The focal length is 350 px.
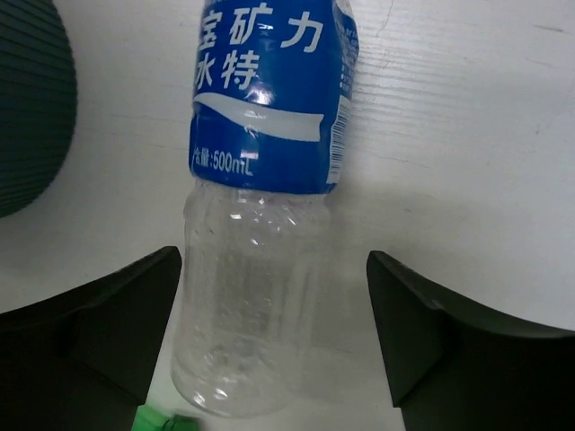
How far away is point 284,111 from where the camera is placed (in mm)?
113

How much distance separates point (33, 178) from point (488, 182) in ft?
0.755

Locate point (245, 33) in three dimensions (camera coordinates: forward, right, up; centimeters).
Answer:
(11.0, -1.3, 5.9)

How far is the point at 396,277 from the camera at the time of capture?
0.371 ft

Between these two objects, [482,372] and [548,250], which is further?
[548,250]

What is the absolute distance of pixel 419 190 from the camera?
17.3 cm

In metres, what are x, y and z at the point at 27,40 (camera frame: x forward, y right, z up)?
(0.154, -0.115, 0.080)

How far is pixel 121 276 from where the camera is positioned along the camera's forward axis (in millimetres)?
110

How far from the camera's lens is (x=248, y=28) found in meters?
0.110

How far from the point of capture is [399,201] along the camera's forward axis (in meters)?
0.175

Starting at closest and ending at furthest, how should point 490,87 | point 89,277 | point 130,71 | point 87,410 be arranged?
point 87,410, point 490,87, point 130,71, point 89,277

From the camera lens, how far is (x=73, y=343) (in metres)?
0.078

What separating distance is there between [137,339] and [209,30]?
4.09 inches

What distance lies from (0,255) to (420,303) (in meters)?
0.250

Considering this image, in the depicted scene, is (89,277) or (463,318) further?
(89,277)

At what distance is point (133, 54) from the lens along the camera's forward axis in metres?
0.181

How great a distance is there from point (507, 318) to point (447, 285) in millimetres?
105

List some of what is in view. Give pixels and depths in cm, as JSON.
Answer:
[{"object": "blue-label bottle", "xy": [264, 136], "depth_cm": 11.5}]
